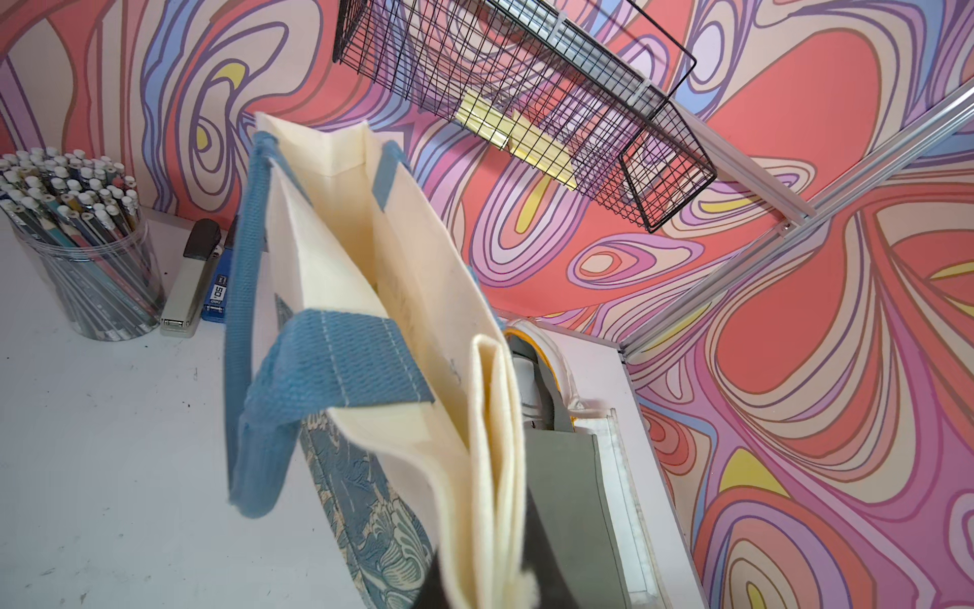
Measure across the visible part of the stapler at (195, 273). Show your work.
Actual size ≈ 15.4 cm
Edge pixels: (174, 336), (213, 220)
Size in the image = √((213 − 174)² + (336 − 220)²) = 122 px
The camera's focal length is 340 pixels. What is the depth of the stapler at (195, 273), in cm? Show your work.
Depth = focal length × actual size ÷ size in the image = 340 × 15.4 ÷ 122 = 42.9 cm
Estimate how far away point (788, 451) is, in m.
0.586
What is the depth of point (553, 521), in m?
0.488
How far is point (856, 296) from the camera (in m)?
0.559
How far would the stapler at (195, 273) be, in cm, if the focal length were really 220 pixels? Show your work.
Depth = focal length × actual size ÷ size in the image = 220 × 15.4 ÷ 122 = 27.8 cm
